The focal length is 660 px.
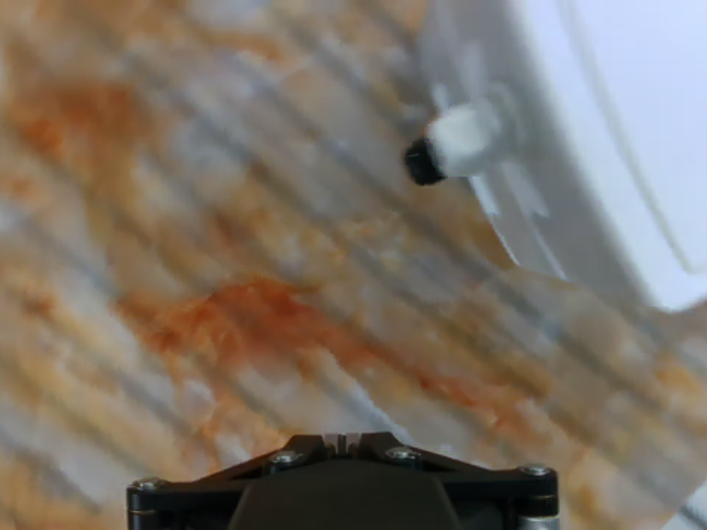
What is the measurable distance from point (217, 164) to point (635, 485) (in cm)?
34.4

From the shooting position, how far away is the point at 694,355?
1.422 ft

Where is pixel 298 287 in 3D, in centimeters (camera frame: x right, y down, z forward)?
(-3.6, 1.5, 42.9)

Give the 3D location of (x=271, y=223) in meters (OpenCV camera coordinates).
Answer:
(-0.052, -0.027, 0.426)

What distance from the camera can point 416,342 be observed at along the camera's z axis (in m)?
0.43

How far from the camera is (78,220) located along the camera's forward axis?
0.42 m

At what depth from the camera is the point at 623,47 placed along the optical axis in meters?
0.22

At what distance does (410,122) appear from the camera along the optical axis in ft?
1.39

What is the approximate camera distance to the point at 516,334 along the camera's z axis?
1.418 ft

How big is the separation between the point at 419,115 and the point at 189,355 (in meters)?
0.21

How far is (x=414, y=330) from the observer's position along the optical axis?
17.01 inches

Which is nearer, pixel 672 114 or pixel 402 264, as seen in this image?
pixel 672 114

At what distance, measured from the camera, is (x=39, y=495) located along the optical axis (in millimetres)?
437

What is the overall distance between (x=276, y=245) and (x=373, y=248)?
0.06m

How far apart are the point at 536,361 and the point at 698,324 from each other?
0.11m

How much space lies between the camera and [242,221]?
1.397ft

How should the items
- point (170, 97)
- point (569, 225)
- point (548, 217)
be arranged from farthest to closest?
point (170, 97) > point (548, 217) > point (569, 225)

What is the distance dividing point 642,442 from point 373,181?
0.24 meters

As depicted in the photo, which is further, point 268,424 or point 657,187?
point 268,424

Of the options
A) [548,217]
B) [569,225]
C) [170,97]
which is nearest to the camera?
[569,225]

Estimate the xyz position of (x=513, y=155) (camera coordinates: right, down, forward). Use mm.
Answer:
(63, -43, 265)

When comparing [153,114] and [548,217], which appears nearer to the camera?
[548,217]

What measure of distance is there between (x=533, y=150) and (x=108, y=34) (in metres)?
0.29
